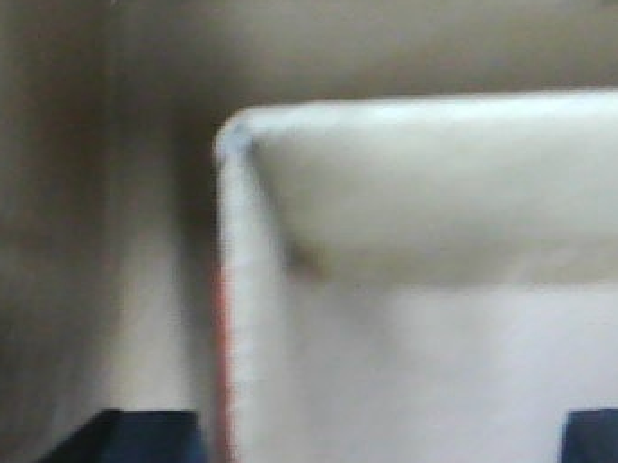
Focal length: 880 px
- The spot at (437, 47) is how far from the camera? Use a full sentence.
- Relative to the camera, the spot at (437, 47) sits at a depth of 0.284m.
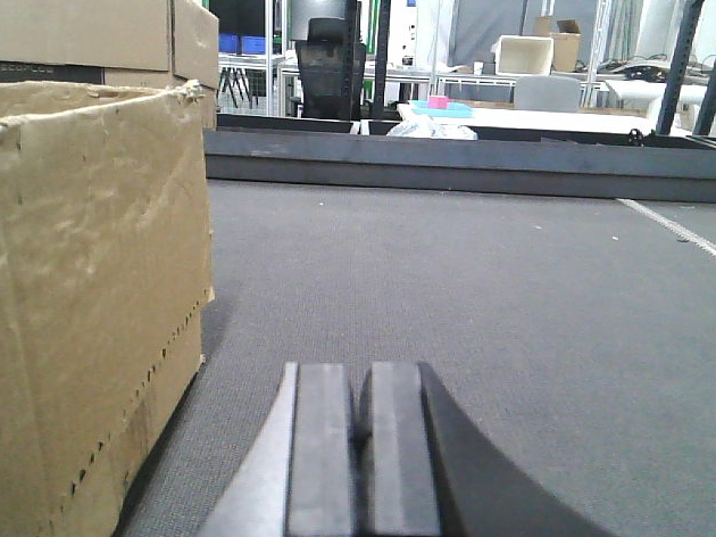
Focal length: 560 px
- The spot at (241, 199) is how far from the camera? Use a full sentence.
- Relative to the camera, the spot at (241, 199) sits at a depth of 0.867m.
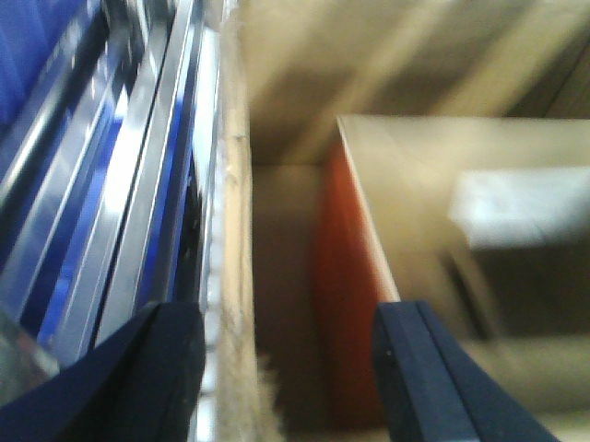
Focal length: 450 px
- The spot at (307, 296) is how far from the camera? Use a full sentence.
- Relative to the camera, the spot at (307, 296) sits at a depth of 0.391m.
